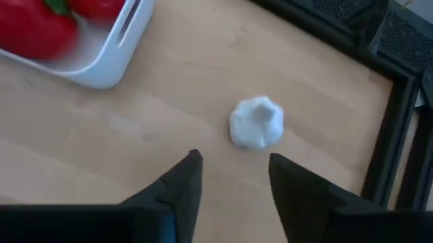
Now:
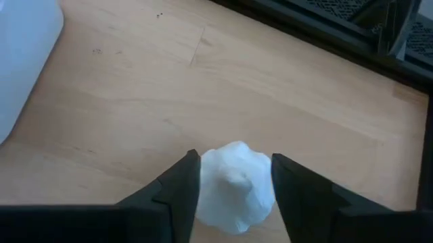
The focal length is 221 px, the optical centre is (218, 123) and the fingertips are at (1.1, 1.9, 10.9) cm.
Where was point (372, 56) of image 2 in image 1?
[355, 49]
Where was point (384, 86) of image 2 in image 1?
[362, 71]
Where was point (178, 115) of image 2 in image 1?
[223, 77]
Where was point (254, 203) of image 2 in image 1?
[272, 127]
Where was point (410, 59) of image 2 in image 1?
[380, 54]
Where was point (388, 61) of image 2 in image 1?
[365, 54]
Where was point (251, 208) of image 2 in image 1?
[270, 129]
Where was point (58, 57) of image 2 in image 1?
[150, 31]
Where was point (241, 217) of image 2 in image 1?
[263, 136]
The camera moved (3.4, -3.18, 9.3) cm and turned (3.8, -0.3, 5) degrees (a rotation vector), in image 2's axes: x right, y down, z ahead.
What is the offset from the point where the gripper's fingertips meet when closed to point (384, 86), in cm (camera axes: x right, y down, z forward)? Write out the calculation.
In image 1: (362, 71)
Lens distortion: small
Corrected for the turn = (362, 71) rotated by (-3.8, 0.3, -5) degrees = (357, 74)
Parallax in x = 357 - 384 = -27 px
Pixels from centre = 357 - 218 = 139 px
Depth = (focal length · move right - pixels from centre · move ahead) / parallax = (221 · 3.4 - 139 · 9.3) / (-27) = (751.4 - 1292.7) / (-27) = -541.3 / (-27) = 20.0 cm
Right of the camera ≈ 15.3 cm
Down from the camera ≈ -3.4 cm
From the fingertips = (right, down, depth) - fingertips = (15.3, -3.4, 20.0) - (1.1, 1.9, 10.9) = (14.2, -5.3, 9.1) cm
Between the fingers? no
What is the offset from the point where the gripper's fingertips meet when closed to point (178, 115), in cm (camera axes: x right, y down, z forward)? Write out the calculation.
In image 1: (223, 77)
Lens distortion: small
Corrected for the turn = (223, 77) rotated by (-3.8, 0.3, -5) degrees = (221, 92)
Parallax in x = 221 - 178 = 43 px
Pixels from centre = 221 - 218 = 3 px
Depth = (focal length · move right - pixels from centre · move ahead) / parallax = (221 · 3.4 - 3 · 9.3) / 43 = (751.4 - 27.9) / 43 = 723.5 / 43 = 16.8 cm
Right of the camera = (x - centre x) · depth / focal length = (178 - 218) · 16.8 / 221 = -3.0 cm
Down from the camera = (y - centre y) · depth / focal length = (115 - 123) · 16.8 / 221 = -0.6 cm
From the fingertips = (right, down, depth) - fingertips = (-3.0, -0.6, 16.8) - (1.1, 1.9, 10.9) = (-4.1, -2.5, 5.9) cm
Between the fingers? no
